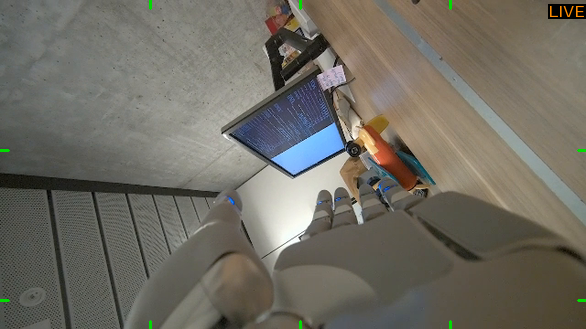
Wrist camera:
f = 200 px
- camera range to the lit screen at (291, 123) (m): 0.76
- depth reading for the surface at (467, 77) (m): 0.21
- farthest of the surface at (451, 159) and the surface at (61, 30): surface at (61, 30)
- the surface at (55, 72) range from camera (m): 0.82
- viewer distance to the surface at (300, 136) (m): 0.86
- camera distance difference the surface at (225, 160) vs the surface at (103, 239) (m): 0.76
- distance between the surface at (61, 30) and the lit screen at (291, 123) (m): 0.88
